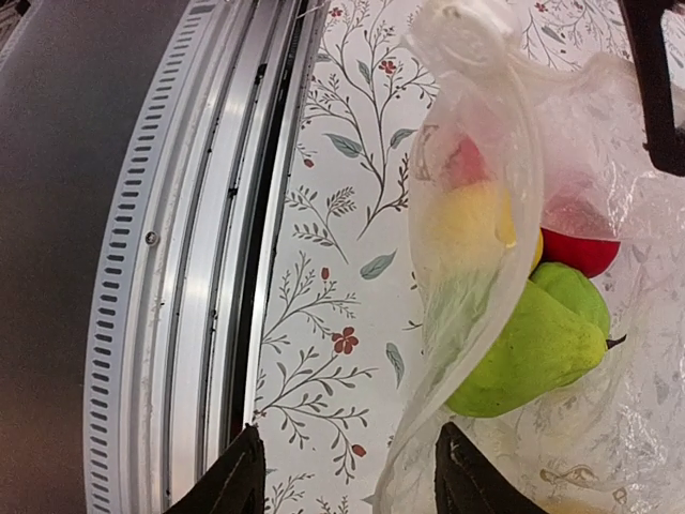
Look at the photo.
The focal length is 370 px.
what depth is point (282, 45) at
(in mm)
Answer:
308 mm.
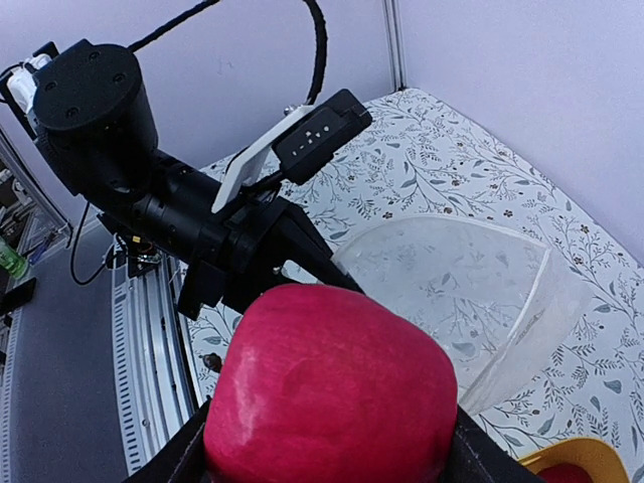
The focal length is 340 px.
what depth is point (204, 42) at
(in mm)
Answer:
654 mm.
